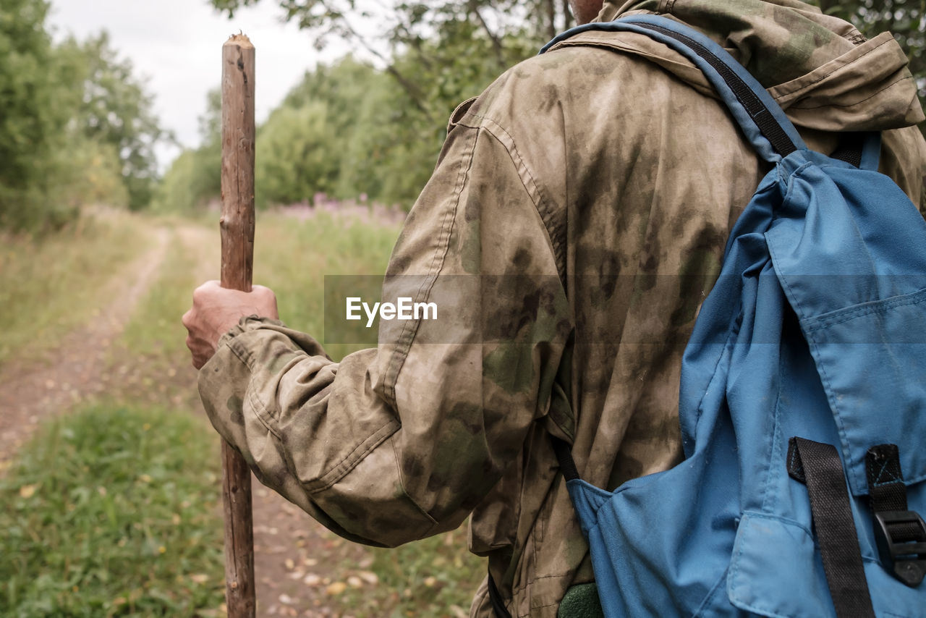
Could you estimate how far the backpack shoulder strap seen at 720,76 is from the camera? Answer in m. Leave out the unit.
0.809

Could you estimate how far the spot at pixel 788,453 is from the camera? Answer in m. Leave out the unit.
0.735

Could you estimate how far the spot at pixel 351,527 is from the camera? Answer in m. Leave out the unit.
0.836

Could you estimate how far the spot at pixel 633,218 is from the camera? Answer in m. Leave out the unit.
0.813

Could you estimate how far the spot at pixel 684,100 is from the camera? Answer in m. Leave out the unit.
0.814

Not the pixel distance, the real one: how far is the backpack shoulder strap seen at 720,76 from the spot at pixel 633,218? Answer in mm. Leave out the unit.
138

